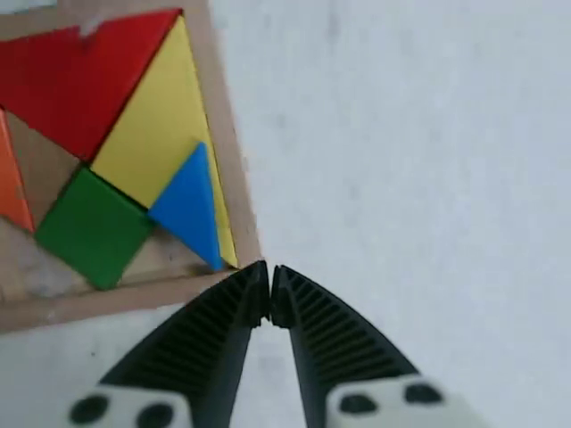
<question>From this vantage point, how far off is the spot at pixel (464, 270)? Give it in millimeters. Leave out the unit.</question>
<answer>163</answer>
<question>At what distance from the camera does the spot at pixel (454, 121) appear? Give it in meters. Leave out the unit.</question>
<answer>0.154</answer>
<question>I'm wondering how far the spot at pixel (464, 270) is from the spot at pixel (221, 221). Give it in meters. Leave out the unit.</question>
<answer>0.099</answer>
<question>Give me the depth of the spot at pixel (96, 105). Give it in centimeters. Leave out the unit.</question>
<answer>14.9</answer>
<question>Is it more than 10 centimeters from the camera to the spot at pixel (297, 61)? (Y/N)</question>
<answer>Y</answer>
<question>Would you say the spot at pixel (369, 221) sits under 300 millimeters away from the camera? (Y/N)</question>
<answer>Y</answer>
